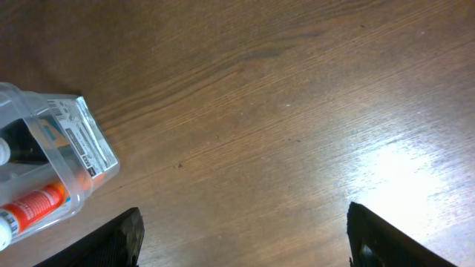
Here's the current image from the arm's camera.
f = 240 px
Query: I need the approach-axis distance from the fingertips to the bottle at (20,149).
A. 131 mm B. 61 mm C. 281 mm
Result: A
Query: Where is the bottle at (20,149) left-right relative to the gripper fingers, and how far?
A. 211 mm right B. 211 mm left
Result: B
